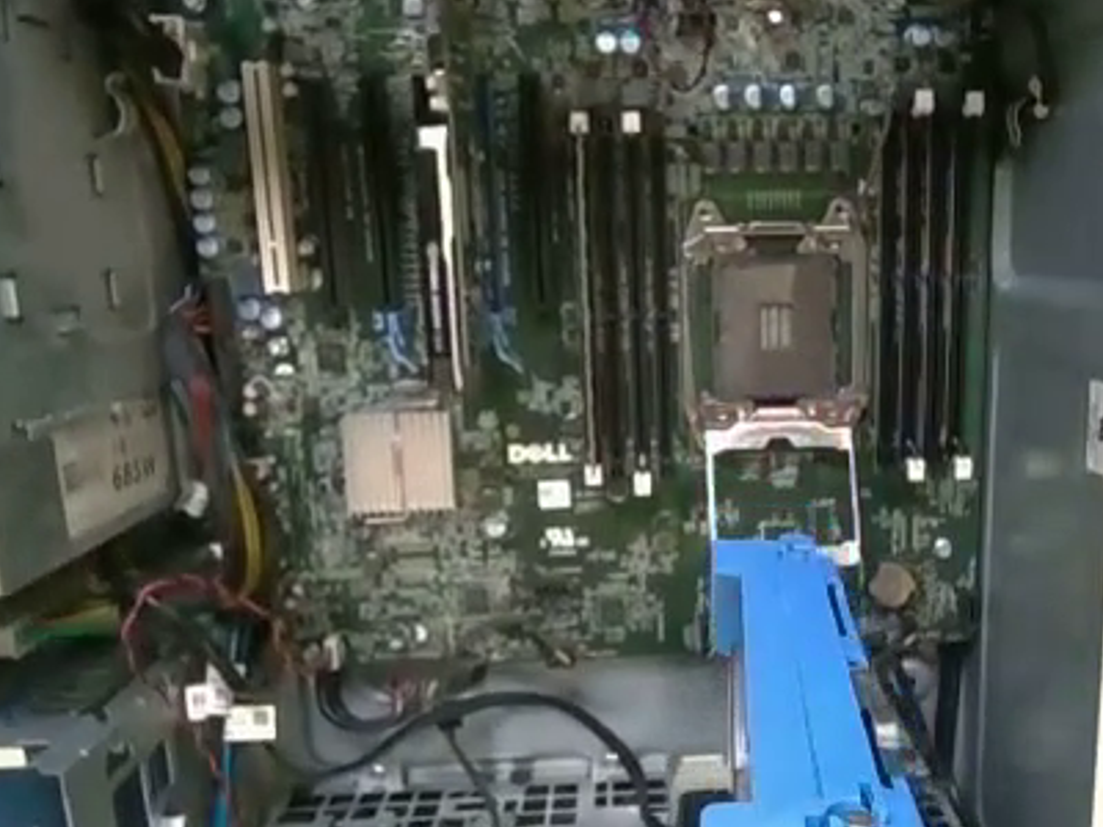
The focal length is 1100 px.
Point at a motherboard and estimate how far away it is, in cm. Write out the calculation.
Pixel: (591, 252)
Opposite edges: (236, 323), (983, 261)
Apparent span = sqrt((983 - 236)**2 + (323 - 261)**2) = 750 px
Actual span ~ 31.0 cm
Depth = focal length * actual span / apparent span = 1100 * 31.0 / 750 = 45.5 cm
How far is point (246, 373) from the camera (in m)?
0.449
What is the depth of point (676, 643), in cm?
49.4
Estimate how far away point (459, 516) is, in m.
0.471
